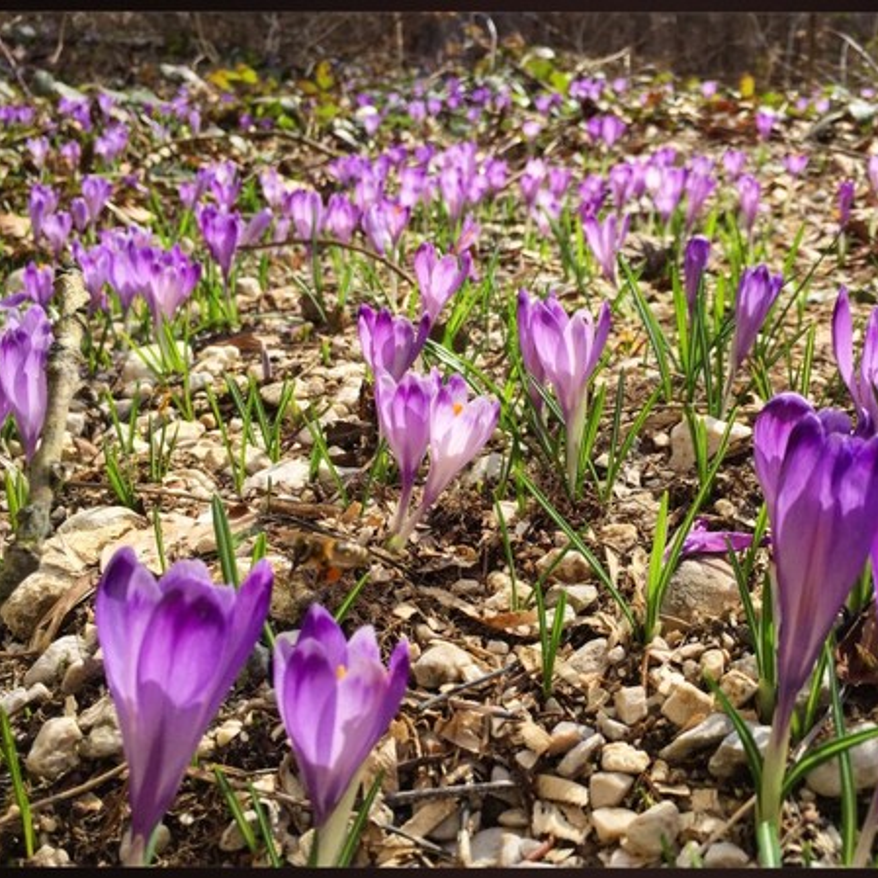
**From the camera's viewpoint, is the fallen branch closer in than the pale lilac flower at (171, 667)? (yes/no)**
no

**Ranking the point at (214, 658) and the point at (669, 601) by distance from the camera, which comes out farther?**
point at (669, 601)

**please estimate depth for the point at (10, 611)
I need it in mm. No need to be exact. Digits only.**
454

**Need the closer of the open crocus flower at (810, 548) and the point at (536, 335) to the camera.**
open crocus flower at (810, 548)

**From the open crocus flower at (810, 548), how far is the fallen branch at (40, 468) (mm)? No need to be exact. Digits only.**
286

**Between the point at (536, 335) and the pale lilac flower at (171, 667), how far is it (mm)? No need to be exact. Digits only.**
238

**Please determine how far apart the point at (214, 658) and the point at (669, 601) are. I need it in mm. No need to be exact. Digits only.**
185

